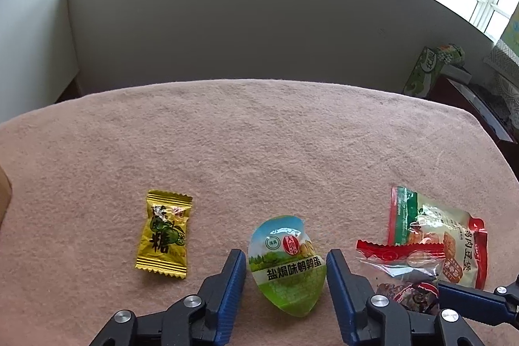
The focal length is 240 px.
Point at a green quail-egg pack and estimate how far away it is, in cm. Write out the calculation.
Pixel: (289, 270)
Endpoints: (256, 284), (315, 252)
Size in pixels = sqrt((315 - 256)**2 + (284 - 252)**2) = 67 px
True size ~ 3.2 cm
Depth = focal length * true size / size in pixels = 240 * 3.2 / 67 = 11.5 cm
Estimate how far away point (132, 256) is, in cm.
11.1
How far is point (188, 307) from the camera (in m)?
0.073
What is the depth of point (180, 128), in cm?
17.2
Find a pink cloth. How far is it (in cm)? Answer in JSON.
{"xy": [291, 137], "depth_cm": 18.6}
